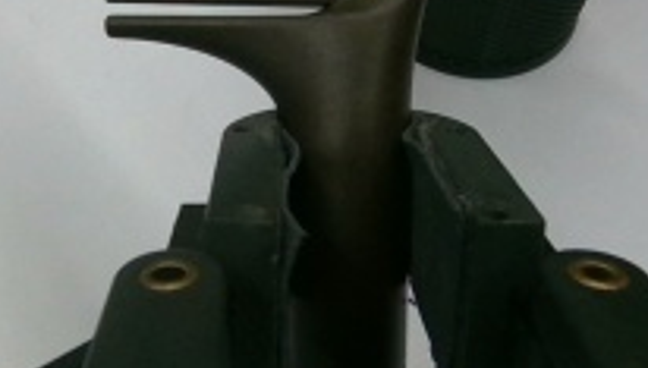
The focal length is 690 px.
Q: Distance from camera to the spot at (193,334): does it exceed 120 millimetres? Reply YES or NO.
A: NO
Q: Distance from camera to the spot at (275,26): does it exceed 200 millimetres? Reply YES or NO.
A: NO
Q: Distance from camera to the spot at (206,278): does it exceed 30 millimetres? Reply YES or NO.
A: YES
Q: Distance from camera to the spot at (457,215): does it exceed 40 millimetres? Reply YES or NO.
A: YES
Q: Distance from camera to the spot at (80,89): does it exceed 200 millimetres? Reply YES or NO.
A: YES
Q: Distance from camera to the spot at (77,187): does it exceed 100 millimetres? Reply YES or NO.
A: YES
